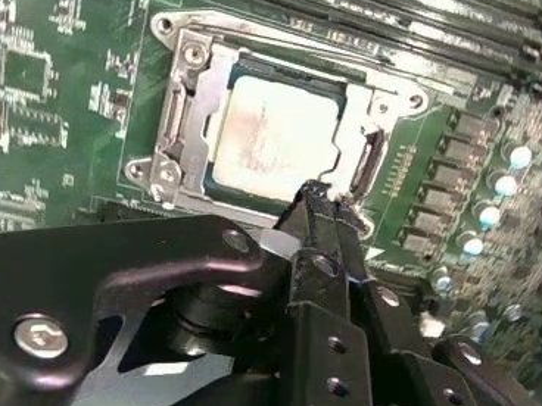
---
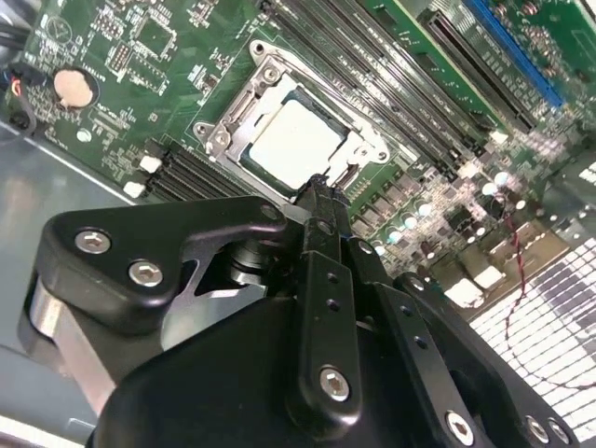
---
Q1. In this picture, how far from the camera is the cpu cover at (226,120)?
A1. 0.210 meters

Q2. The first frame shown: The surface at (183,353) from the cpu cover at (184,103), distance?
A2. 0.127 meters

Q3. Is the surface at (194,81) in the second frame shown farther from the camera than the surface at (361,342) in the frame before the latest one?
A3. yes

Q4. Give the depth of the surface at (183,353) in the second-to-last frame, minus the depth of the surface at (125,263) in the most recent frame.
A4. 0.036 meters

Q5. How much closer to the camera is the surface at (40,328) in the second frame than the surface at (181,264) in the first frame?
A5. 0.024 meters

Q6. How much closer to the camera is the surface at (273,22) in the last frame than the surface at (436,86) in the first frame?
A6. 0.030 meters

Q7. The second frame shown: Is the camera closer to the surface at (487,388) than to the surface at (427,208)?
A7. yes

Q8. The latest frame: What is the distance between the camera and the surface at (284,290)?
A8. 0.101 meters

